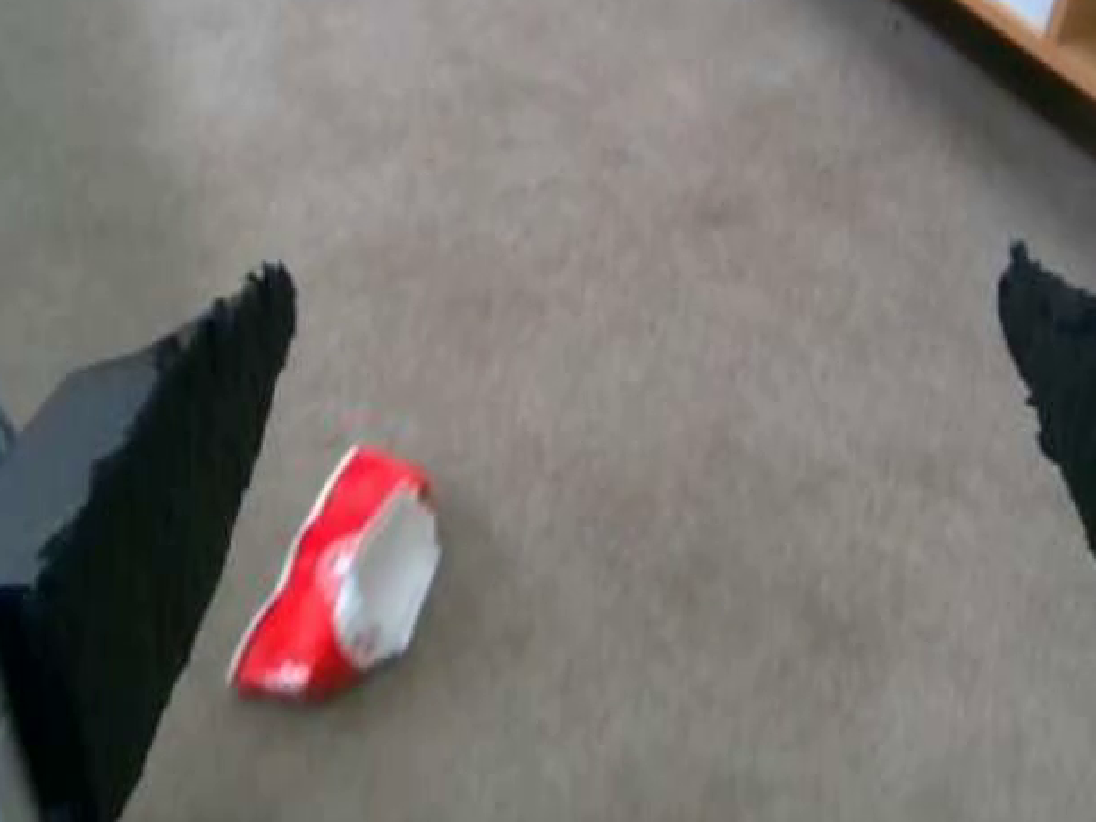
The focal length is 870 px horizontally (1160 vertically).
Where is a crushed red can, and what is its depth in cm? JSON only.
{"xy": [340, 617], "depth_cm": 56.3}
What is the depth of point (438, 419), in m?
0.738
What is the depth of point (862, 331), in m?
0.840
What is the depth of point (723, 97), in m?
1.084
